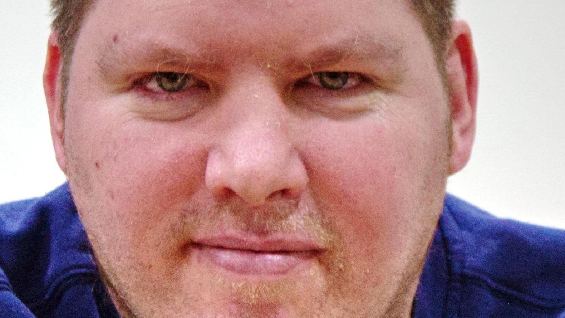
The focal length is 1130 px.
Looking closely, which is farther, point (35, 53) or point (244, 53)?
point (35, 53)

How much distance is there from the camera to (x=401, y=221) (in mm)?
923

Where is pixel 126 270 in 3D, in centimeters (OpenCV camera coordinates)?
(-13, 9, 92)

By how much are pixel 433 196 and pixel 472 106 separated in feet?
0.64

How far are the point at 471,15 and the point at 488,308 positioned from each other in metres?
0.78

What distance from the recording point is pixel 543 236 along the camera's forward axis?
1120 millimetres

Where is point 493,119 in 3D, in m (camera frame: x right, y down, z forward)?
(0.33, -0.06, 1.74)

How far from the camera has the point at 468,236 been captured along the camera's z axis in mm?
1116

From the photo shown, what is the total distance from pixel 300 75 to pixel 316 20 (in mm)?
45

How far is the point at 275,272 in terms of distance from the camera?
883 millimetres

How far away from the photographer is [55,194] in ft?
3.54

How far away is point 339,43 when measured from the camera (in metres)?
0.90

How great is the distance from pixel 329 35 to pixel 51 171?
2.63 ft

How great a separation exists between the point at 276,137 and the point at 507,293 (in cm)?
34

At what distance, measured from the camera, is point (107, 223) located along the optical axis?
3.03 ft

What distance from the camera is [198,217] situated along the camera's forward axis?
2.90 feet

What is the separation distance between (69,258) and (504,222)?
432 mm

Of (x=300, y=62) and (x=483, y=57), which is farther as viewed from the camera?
(x=483, y=57)

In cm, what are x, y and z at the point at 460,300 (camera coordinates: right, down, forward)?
(17, 13, 106)

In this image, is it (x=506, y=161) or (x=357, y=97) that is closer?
(x=357, y=97)

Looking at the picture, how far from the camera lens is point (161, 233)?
0.90 m
